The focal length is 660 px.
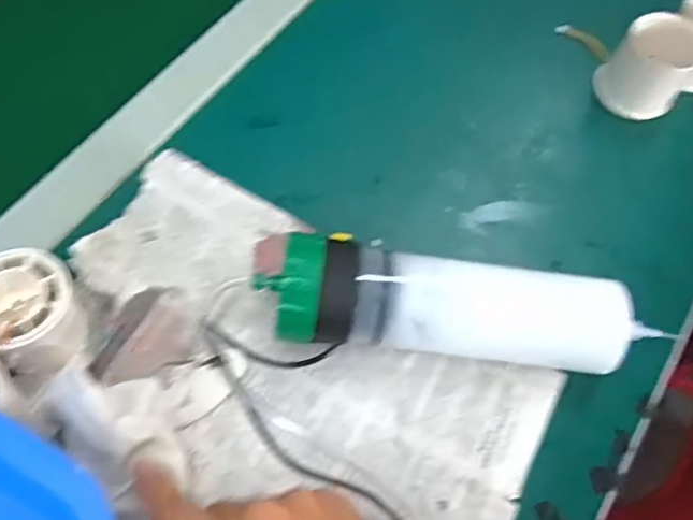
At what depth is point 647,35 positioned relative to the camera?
461 millimetres

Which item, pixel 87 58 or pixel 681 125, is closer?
pixel 681 125

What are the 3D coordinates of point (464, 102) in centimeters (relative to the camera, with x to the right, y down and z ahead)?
(8.6, -11.6, 49.0)

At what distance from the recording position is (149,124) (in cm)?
45.1

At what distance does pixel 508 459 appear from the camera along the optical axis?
367 mm

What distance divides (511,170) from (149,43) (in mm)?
424

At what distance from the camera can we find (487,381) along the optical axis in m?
0.388

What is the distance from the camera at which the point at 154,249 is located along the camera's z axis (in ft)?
1.318

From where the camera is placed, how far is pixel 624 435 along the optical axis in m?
0.388

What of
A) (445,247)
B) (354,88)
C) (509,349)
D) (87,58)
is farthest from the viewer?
(87,58)

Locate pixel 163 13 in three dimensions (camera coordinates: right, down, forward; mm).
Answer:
(-205, -276, 732)

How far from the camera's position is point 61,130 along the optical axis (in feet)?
1.808

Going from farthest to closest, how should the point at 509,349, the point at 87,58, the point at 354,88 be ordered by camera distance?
the point at 87,58
the point at 354,88
the point at 509,349

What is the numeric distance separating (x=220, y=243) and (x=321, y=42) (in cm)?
18.9

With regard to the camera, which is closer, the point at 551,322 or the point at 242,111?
the point at 551,322

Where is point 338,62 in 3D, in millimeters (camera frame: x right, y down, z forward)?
(-6, -148, 495)

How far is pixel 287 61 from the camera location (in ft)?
1.615

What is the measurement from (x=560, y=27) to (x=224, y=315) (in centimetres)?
35.2

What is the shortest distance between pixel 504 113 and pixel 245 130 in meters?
0.189

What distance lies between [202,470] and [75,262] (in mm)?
143

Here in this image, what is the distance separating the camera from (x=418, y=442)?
1.205ft

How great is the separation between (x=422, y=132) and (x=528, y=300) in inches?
6.42

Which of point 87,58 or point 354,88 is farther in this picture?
point 87,58
